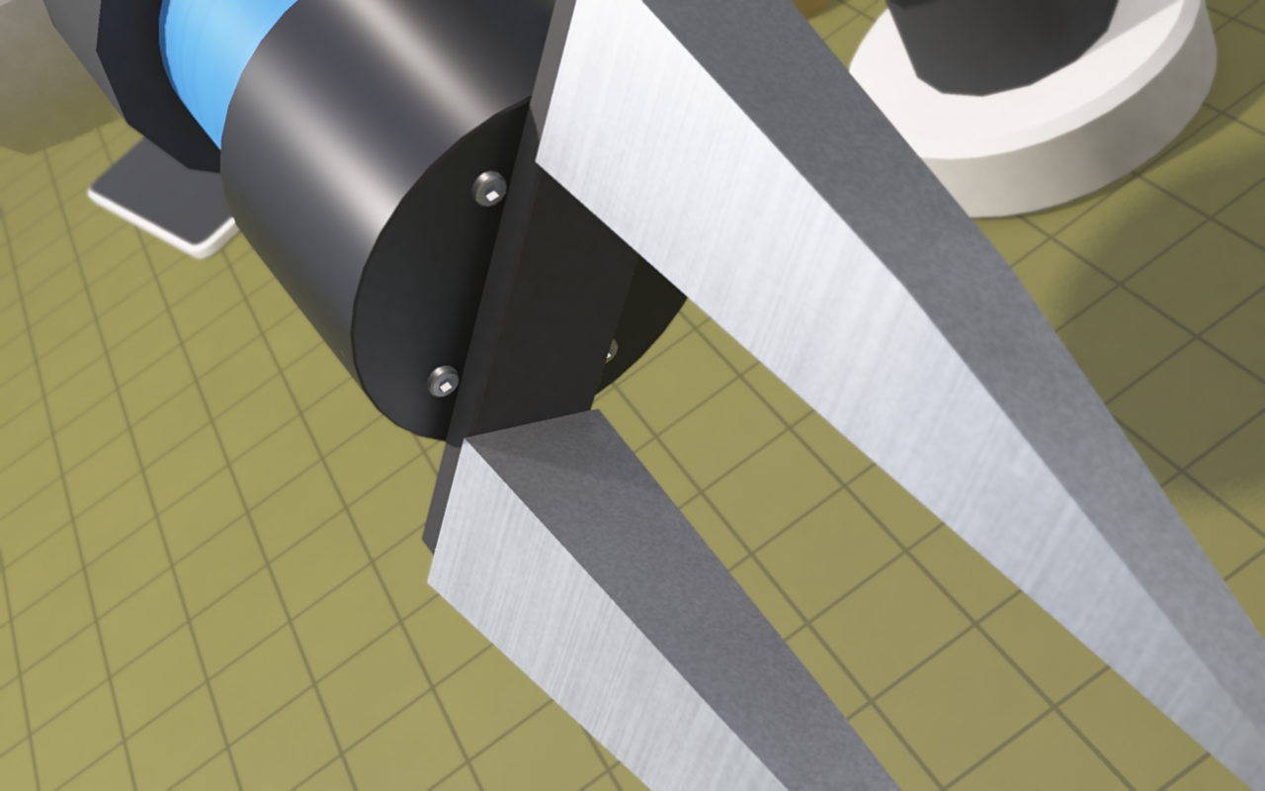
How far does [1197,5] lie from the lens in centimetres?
52.6

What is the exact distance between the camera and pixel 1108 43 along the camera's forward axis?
0.53 metres

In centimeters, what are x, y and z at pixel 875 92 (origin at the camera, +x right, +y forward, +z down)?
(8.6, 56.8, -10.8)

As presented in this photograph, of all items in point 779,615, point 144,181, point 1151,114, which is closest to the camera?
point 779,615

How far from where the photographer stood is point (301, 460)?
0.64 m

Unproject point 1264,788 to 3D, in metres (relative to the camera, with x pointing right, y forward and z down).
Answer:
(0.060, 0.152, 0.037)

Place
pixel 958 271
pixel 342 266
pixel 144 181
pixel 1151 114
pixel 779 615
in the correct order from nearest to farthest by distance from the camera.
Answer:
1. pixel 958 271
2. pixel 342 266
3. pixel 779 615
4. pixel 1151 114
5. pixel 144 181

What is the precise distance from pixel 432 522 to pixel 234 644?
34.5 centimetres

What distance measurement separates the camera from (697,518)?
0.52 m

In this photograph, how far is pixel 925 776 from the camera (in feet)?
1.36

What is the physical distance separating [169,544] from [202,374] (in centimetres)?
10.3

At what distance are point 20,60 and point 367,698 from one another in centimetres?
27.3

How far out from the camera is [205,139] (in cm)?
29.7

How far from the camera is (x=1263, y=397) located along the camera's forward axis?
449 mm

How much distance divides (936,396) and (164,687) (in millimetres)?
466

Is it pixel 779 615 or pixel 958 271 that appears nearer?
pixel 958 271

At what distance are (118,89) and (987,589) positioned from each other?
27.5cm

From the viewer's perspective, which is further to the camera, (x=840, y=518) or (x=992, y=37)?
(x=992, y=37)

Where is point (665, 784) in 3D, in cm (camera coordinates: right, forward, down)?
(0.5, 22.3, 5.4)

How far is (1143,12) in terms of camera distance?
0.53 meters

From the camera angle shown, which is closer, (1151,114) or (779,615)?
(779,615)

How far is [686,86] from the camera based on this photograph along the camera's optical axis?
19.0 centimetres

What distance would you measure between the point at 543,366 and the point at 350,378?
428 mm
